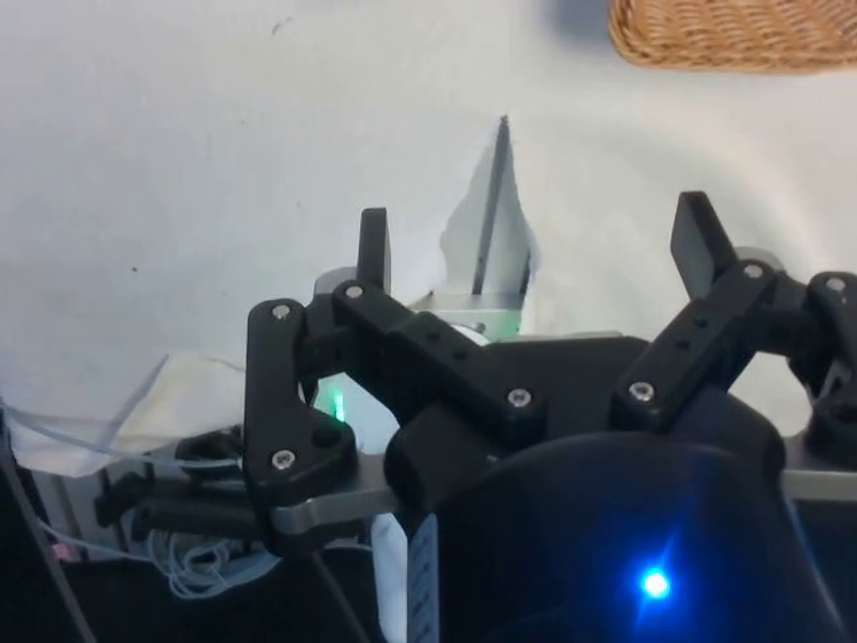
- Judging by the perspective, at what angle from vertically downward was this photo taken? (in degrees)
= 42
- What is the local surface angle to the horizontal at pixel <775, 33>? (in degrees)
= 68
